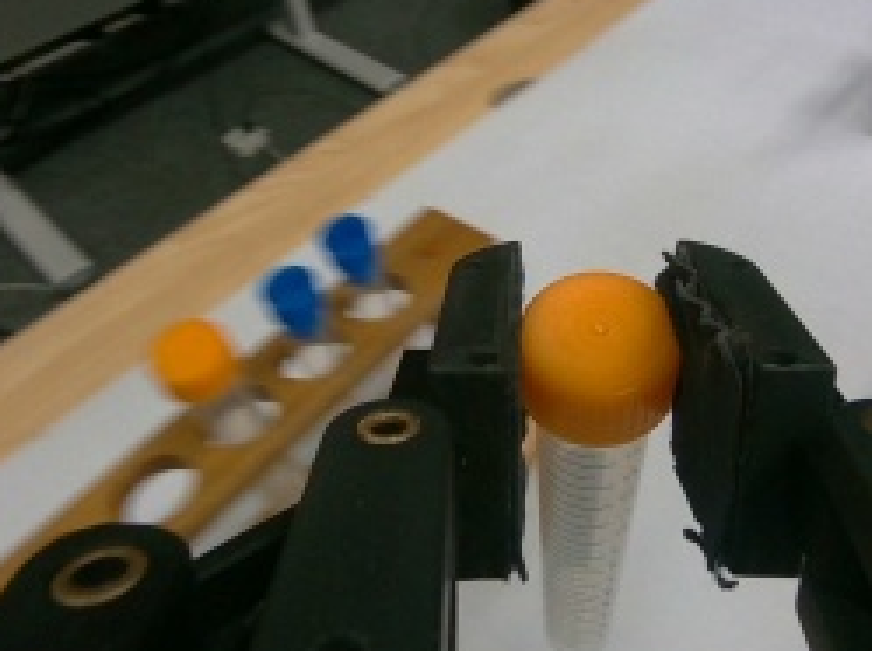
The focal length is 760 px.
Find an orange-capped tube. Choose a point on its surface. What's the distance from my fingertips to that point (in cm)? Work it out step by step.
Where the fingertips would meet: at (595, 328), depth ~ 11.2 cm
Orange-capped tube: at (197, 358), depth ~ 19.4 cm
Ahead = object depth - fingertip depth = 19.4 - 11.2 = 8.2 cm
Right of the fingertips ~ -9.4 cm
Down from the fingertips ~ 1.3 cm
Total distance = sqrt(ahead**2 + right**2 + down**2) = sqrt(8.2**2 + (-9.4)**2 + 1.3**2) = 12.5 cm
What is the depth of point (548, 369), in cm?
8.5
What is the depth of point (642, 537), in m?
0.281
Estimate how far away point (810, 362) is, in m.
0.072
